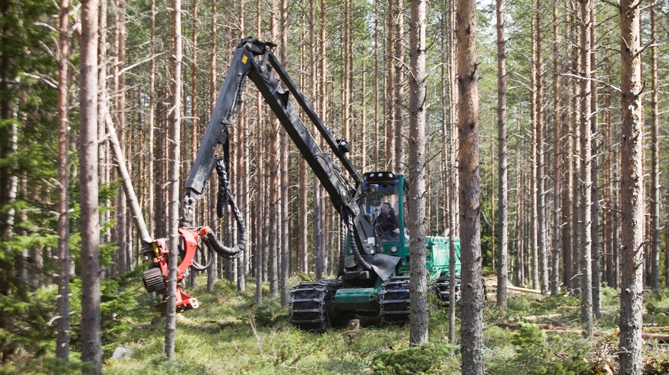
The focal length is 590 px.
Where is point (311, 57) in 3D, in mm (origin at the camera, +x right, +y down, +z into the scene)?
(-833, -4611, 20906)

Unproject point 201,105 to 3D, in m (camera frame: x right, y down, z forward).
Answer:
(-7.13, -4.41, 31.55)

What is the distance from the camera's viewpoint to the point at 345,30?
79.0ft

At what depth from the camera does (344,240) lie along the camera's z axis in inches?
499

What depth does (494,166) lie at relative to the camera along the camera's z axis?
38.7 metres

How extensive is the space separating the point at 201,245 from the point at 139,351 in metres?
4.47

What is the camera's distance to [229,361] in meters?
10.9

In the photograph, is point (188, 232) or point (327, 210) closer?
point (188, 232)

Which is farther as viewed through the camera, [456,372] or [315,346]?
[315,346]

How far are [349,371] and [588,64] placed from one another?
8.41m

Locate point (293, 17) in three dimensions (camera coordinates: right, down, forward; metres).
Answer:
(-1.87, -7.78, 26.88)

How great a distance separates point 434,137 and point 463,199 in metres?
34.0

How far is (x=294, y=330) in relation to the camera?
1330cm

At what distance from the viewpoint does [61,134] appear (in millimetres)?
9359

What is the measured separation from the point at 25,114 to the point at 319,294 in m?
7.05

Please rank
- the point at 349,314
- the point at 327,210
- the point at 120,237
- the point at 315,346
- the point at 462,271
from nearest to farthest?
the point at 462,271, the point at 315,346, the point at 349,314, the point at 120,237, the point at 327,210

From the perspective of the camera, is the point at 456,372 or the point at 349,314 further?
the point at 349,314

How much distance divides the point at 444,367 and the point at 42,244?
635cm

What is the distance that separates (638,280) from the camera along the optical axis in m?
7.53

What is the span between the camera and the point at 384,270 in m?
13.4

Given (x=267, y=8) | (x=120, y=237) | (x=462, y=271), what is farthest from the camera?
(x=267, y=8)

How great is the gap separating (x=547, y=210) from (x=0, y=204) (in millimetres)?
30935

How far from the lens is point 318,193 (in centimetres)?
2277
